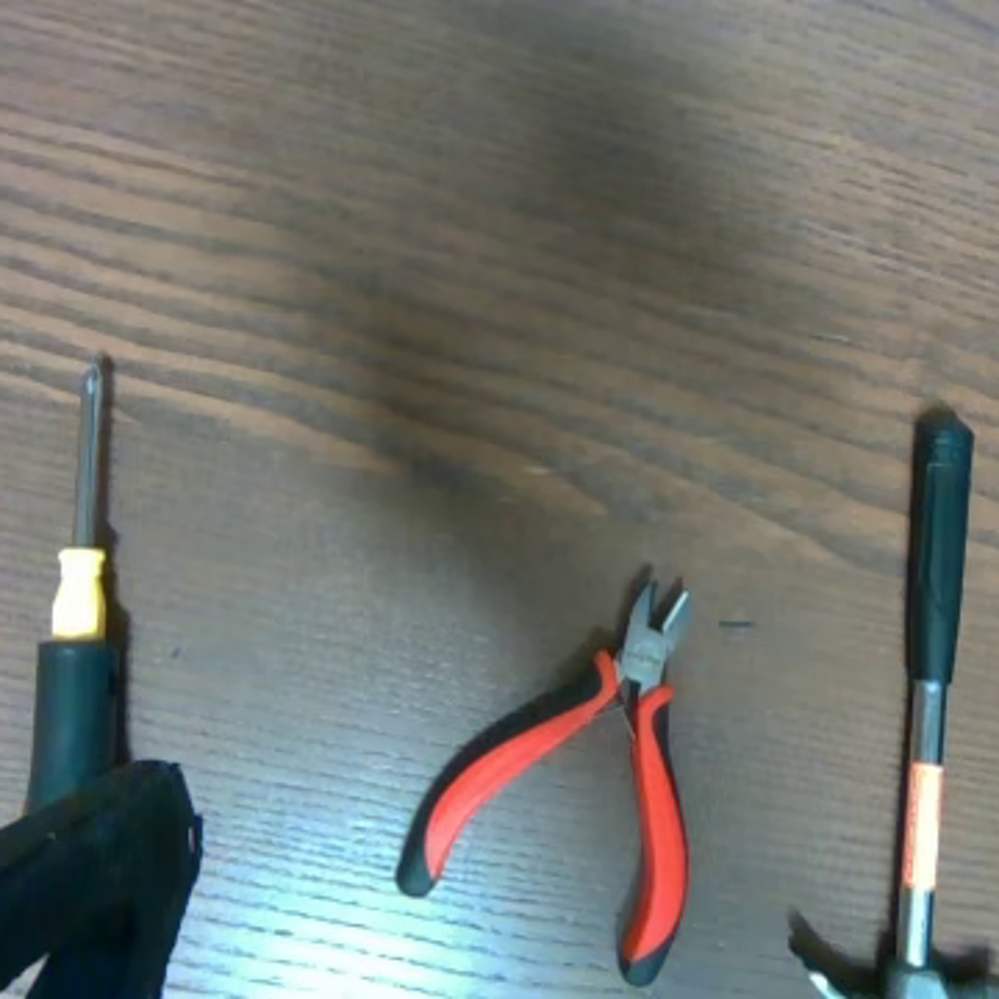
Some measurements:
If the gripper's fingertips can travel only 10 centimetres, is the red pliers at <625, 675> within reach?
A) Yes B) No
B

Looking at this image, would you say the gripper sits to the right of the screwdriver at <79, 656>?
A) No B) Yes
B

